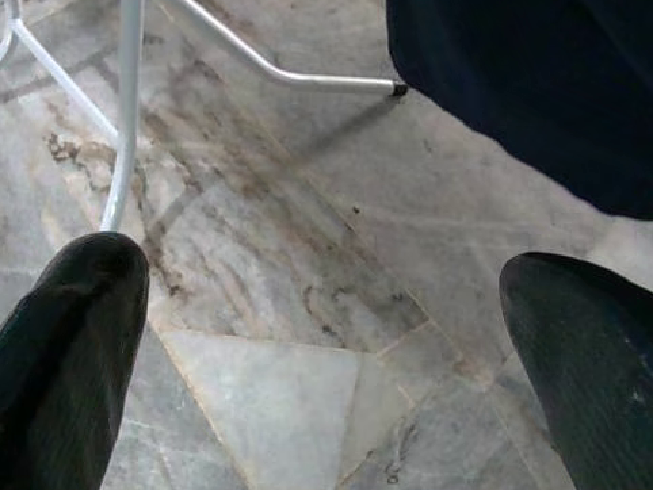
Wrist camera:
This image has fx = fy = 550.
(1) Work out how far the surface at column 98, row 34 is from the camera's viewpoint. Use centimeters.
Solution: The camera is 98 centimeters from the surface at column 98, row 34.
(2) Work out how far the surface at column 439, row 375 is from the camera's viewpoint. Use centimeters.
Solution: The camera is 71 centimeters from the surface at column 439, row 375.
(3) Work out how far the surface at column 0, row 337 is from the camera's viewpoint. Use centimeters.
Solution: The camera is 6 centimeters from the surface at column 0, row 337.
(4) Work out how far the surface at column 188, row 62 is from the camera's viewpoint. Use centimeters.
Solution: The camera is 94 centimeters from the surface at column 188, row 62.
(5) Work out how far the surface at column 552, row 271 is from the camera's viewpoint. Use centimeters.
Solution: The camera is 9 centimeters from the surface at column 552, row 271.
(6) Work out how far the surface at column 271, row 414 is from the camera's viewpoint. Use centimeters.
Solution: The camera is 69 centimeters from the surface at column 271, row 414.
